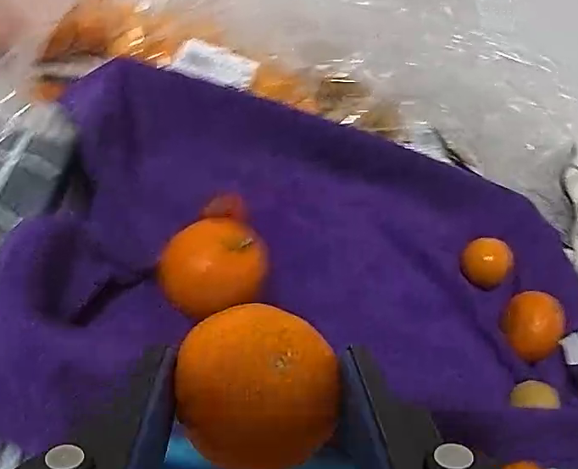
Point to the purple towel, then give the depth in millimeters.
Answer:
[350, 196], 337 millimeters

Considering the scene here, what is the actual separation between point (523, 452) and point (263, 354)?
7.20 inches

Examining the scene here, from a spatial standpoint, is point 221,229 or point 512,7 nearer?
point 221,229

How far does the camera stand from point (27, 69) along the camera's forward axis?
264 mm

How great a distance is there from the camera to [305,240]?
0.284 metres

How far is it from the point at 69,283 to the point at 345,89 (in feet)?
0.959

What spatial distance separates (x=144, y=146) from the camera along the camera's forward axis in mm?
283

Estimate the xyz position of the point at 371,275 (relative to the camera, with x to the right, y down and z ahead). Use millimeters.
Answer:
(46, 23, 286)

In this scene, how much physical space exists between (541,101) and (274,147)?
0.285 meters

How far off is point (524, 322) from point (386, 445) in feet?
0.723

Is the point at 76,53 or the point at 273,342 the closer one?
the point at 273,342

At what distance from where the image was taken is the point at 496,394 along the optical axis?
0.830ft

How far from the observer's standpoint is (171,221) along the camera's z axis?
0.250 meters

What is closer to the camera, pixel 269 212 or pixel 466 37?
pixel 269 212

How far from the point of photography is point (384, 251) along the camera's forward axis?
1.015 feet

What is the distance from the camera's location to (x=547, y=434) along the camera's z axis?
21.6 cm

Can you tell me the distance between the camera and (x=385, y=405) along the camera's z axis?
95 mm

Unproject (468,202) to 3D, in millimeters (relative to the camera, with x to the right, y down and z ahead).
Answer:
(133, -23, 371)
